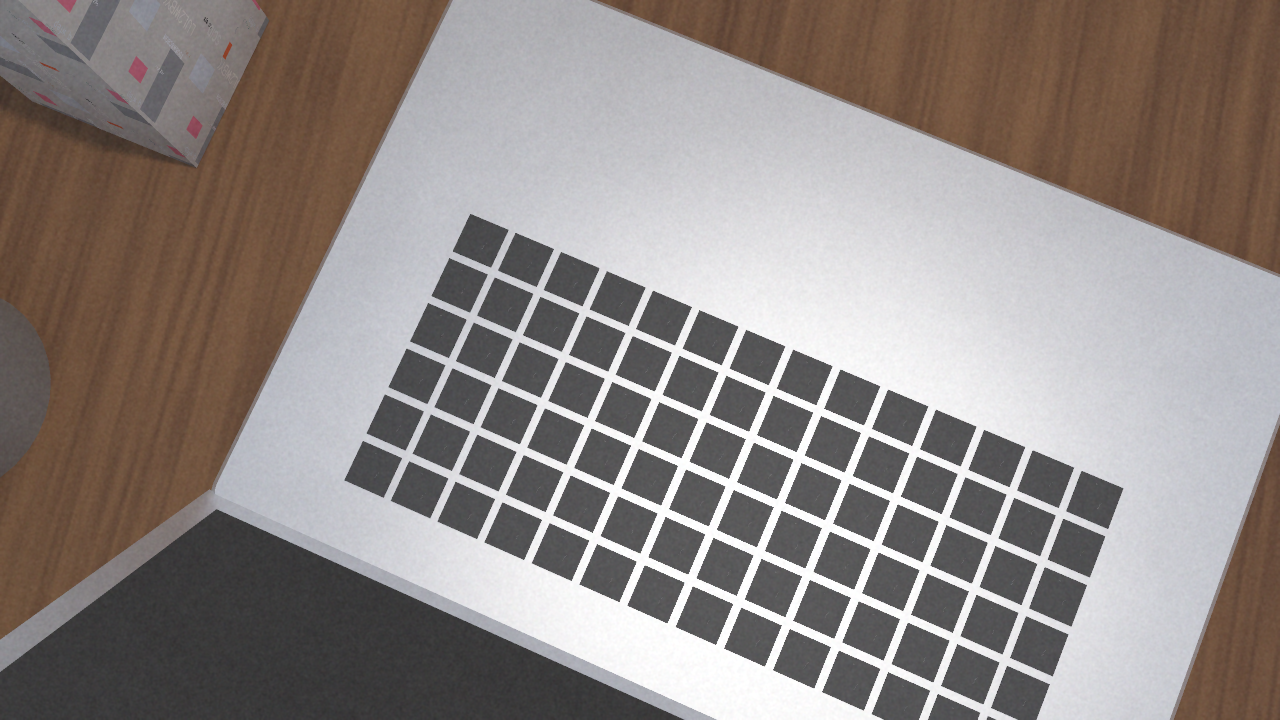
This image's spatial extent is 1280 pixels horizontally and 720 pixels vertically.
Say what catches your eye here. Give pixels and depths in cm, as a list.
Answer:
- laptop (697, 425): 51.1 cm

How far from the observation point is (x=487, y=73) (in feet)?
1.764

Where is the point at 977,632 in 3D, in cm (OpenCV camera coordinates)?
(12.1, 9.8, 49.5)

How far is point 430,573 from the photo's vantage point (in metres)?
0.503

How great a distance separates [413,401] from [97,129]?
173 millimetres

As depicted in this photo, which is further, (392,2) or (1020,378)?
(392,2)

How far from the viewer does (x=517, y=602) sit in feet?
1.643

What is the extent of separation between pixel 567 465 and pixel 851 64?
7.69 inches

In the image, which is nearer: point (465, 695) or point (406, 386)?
point (465, 695)

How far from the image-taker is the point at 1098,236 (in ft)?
1.709

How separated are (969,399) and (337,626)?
0.240m

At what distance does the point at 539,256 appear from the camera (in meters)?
0.523

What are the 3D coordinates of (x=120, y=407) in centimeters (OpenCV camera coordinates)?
(-19.9, 1.8, 52.9)

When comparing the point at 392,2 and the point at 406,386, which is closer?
the point at 406,386

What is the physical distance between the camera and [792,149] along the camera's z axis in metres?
0.529

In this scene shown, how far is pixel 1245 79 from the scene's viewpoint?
0.543m

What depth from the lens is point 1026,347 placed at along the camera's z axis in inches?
20.23

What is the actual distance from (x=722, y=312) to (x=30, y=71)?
0.866 ft
